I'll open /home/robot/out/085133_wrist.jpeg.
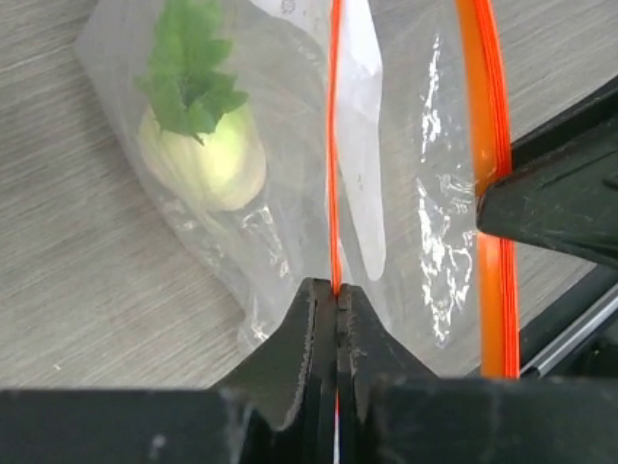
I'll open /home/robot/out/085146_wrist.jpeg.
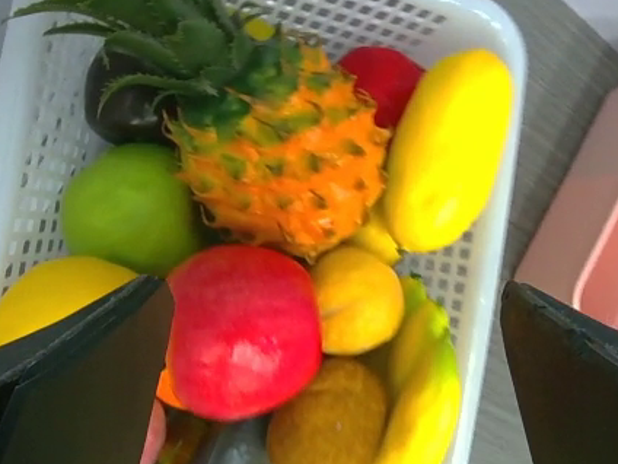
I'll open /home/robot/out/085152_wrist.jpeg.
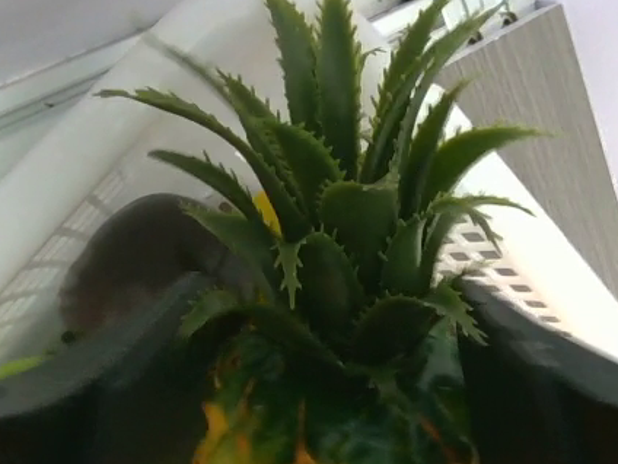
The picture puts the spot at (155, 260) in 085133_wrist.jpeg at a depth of 35.1 cm.
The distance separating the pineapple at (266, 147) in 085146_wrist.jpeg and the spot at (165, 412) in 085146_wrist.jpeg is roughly 17.4 cm.
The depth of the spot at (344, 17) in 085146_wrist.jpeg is 34.3 cm.
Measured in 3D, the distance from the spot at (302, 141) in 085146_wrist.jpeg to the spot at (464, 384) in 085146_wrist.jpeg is 17.4 cm.
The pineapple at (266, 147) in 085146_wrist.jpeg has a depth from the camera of 24.9 cm.
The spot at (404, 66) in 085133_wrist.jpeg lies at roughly 41.3 cm from the camera.
